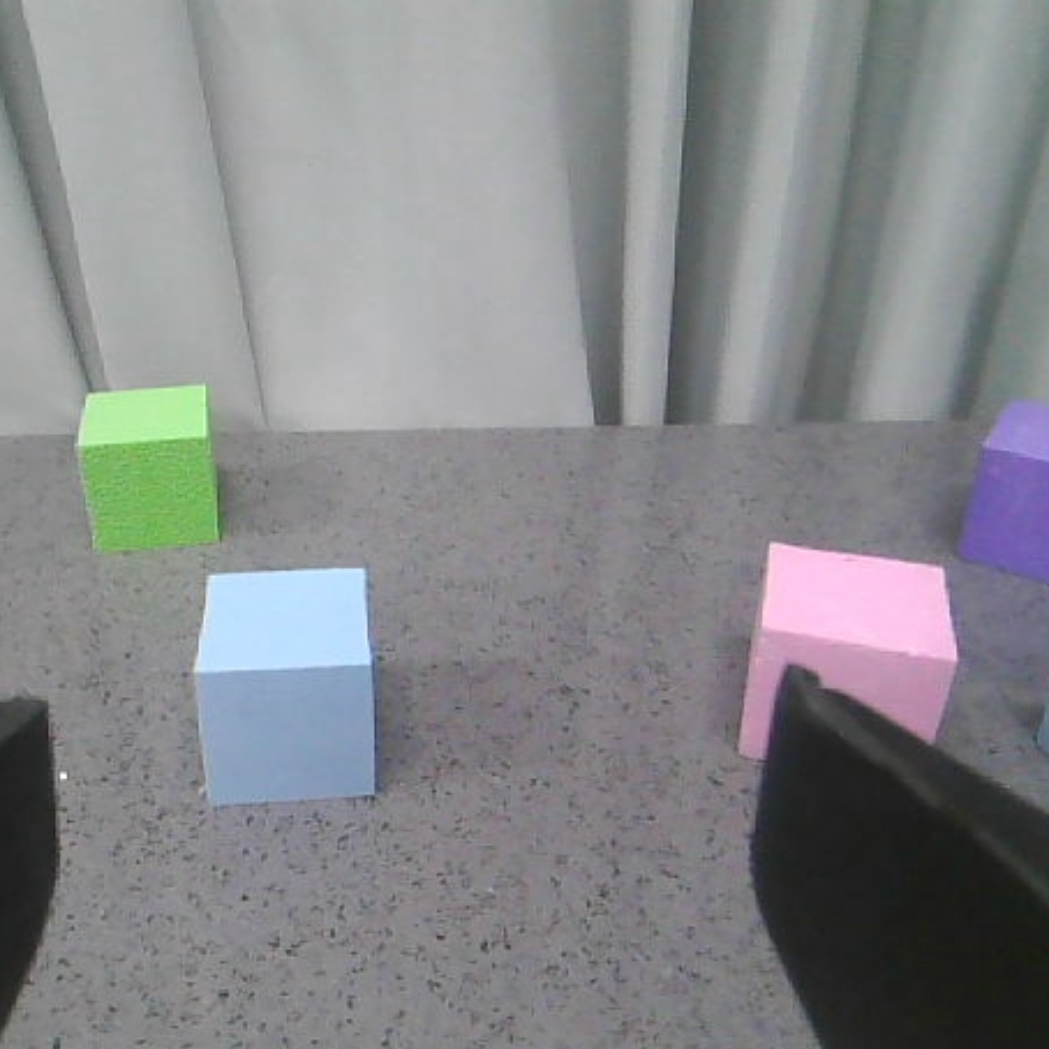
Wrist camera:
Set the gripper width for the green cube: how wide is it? roughly 6.1 centimeters
